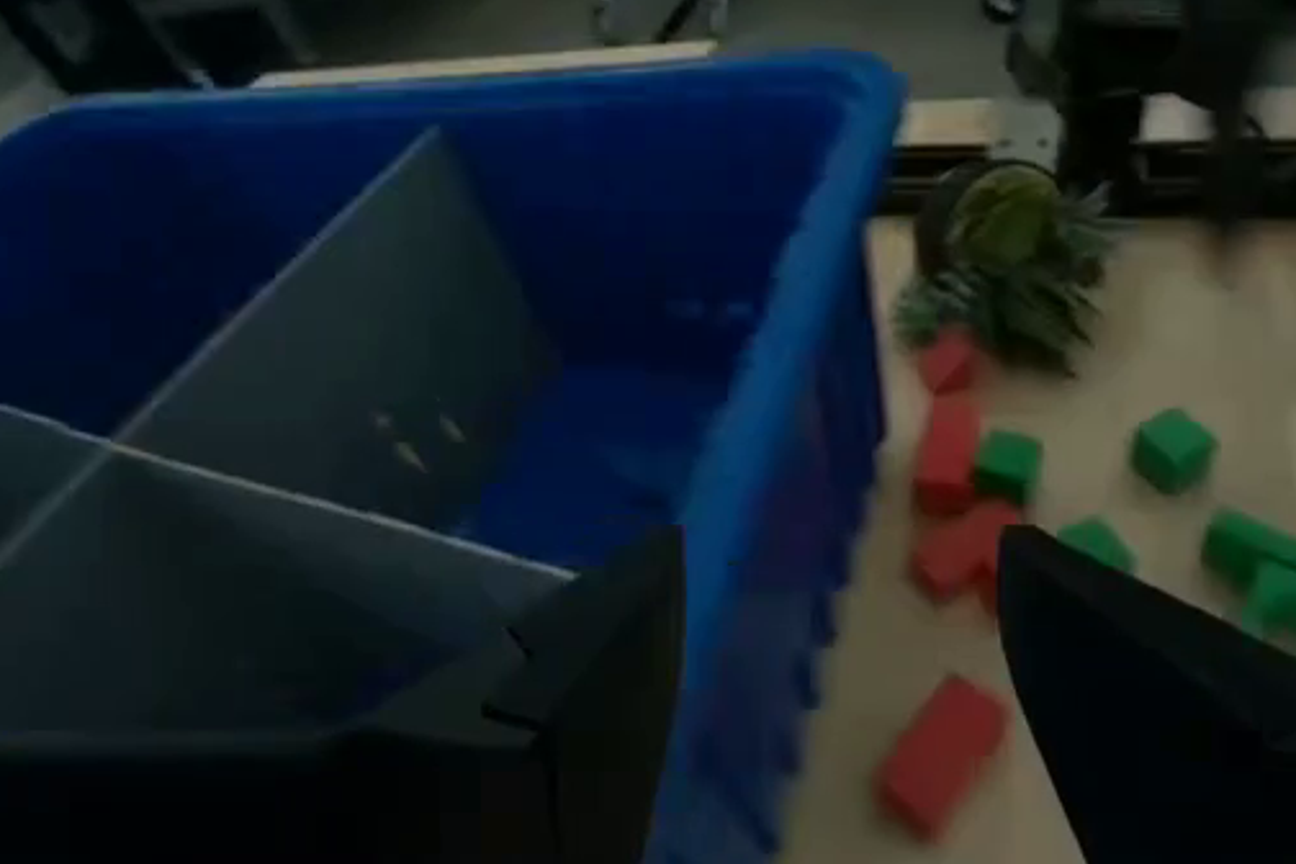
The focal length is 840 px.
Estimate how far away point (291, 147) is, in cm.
46.8
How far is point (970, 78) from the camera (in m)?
2.148
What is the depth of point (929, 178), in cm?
67.7
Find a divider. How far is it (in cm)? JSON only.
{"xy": [348, 397], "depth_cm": 39.9}
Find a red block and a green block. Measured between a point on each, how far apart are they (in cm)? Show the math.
Red block: pixel (950, 741), depth: about 35.1 cm
Green block: pixel (1171, 453), depth: about 42.9 cm
Offset across the image: about 17.7 cm
Depth offset = 42.9 - 35.1 = 7.8 cm
Total distance = sqrt(offset across the image^2 + depth offset^2) = sqrt(17.7^2 + 7.8^2) = 19.3 cm
